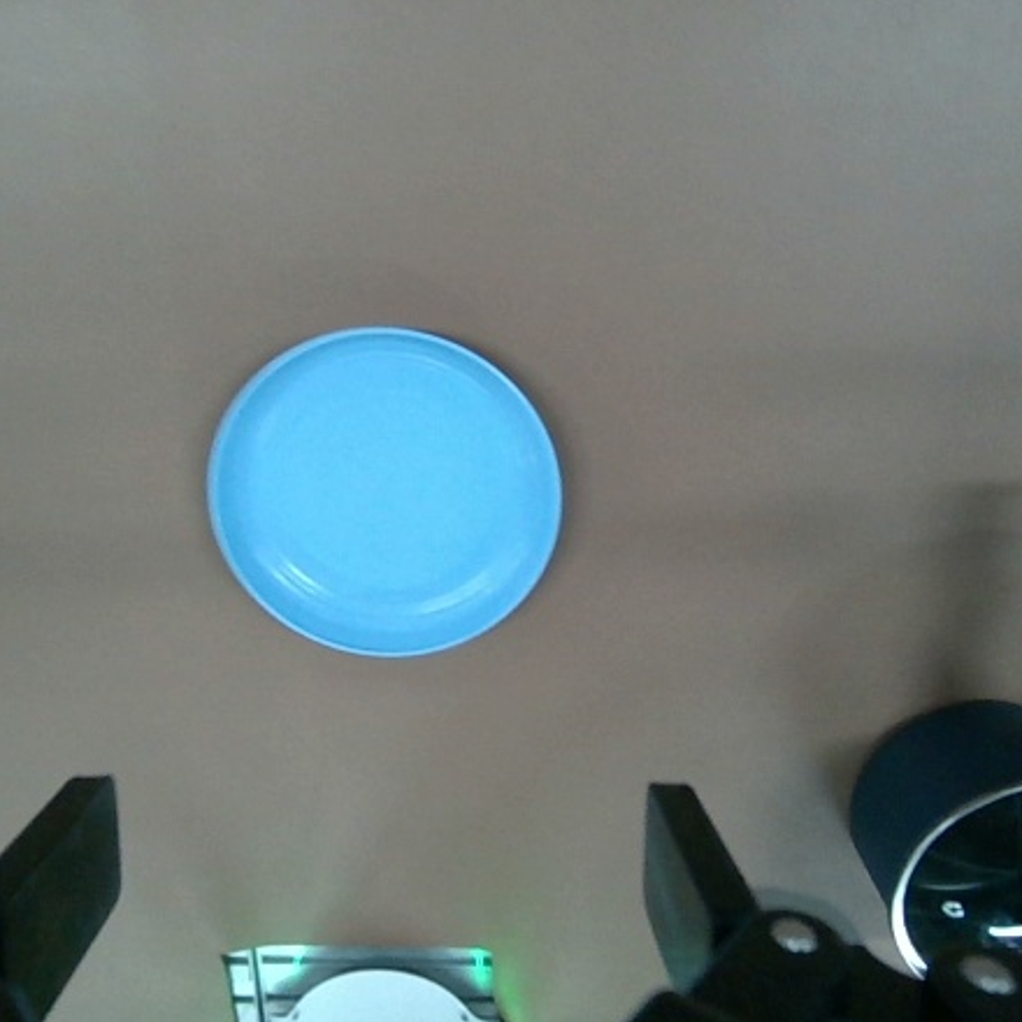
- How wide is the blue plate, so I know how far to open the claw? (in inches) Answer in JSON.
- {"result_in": 8.0}
